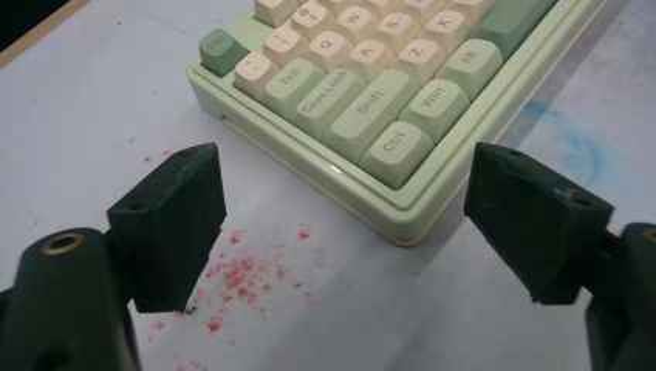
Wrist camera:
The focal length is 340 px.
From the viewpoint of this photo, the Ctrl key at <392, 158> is 114 mm away.
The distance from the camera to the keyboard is 136 mm.
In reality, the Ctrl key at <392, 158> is 22 mm wide.
